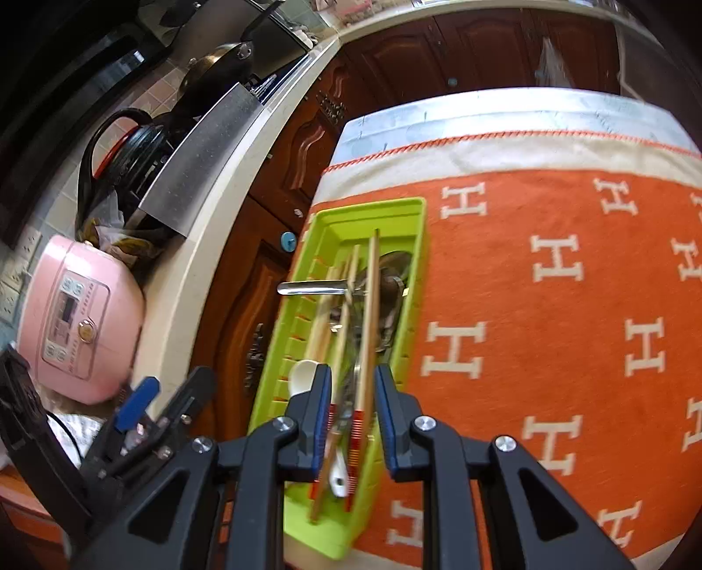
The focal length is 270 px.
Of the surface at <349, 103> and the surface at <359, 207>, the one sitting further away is the surface at <349, 103>.
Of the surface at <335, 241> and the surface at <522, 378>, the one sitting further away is the surface at <335, 241>.
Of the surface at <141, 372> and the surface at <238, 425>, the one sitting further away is the surface at <238, 425>.
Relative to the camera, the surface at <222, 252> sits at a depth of 34 cm.
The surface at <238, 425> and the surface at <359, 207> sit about 34 cm from each other.
